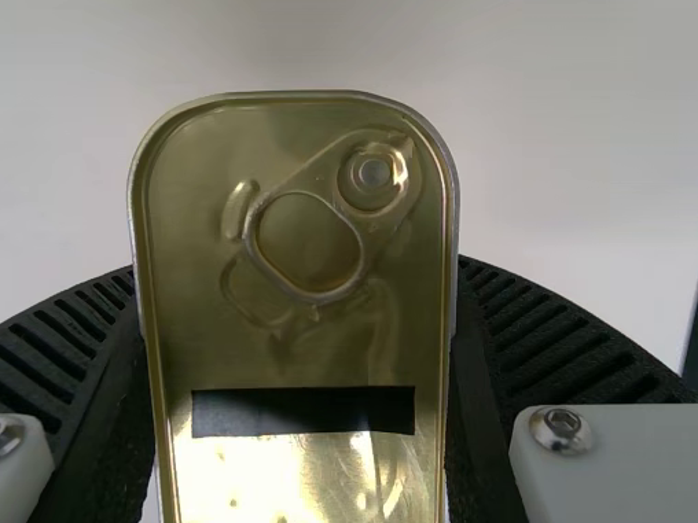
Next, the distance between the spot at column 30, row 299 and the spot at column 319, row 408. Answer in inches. Roughly 9.2 in
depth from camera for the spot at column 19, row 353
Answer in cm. Roughly 8.2 cm
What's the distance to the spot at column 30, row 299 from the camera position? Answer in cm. Roughly 26.9 cm
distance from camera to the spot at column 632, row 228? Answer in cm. Roughly 24.7 cm
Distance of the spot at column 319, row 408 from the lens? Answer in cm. Roughly 9.4 cm
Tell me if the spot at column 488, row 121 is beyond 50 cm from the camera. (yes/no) No
